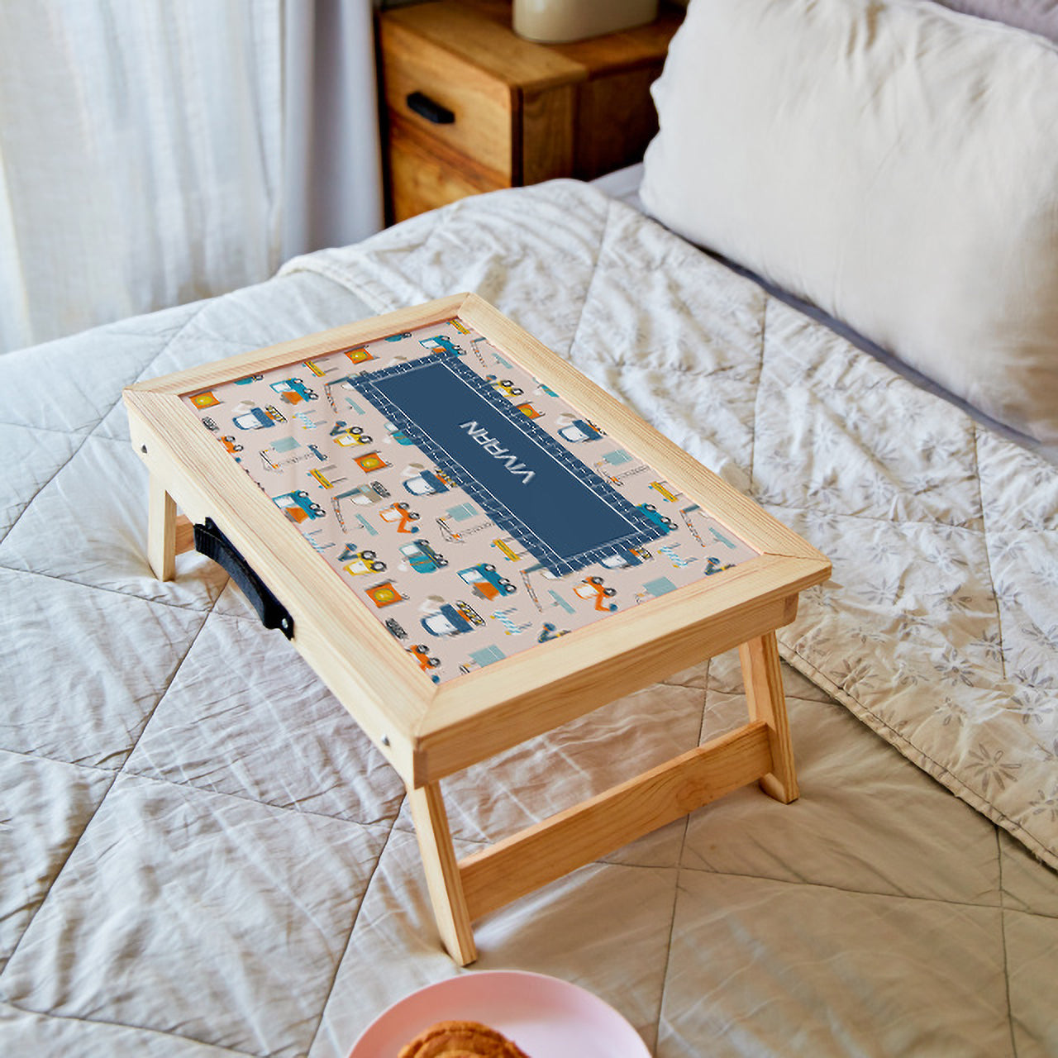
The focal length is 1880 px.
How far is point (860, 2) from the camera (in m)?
1.649
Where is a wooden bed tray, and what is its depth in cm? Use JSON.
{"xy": [521, 675], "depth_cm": 110.6}
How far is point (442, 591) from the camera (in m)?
1.168
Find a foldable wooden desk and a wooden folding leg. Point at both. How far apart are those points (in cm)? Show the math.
Foldable wooden desk: at (474, 564), depth ≈ 119.2 cm
Wooden folding leg: at (441, 872), depth ≈ 114.6 cm
Offset in the image plane ≈ 18.7 cm
Depth offset = 119.2 − 114.6 = 4.6 cm
Distance = √(offset in the image plane² + depth offset²) = √(18.7² + 4.6²) = 19.3 cm
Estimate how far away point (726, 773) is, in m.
1.255
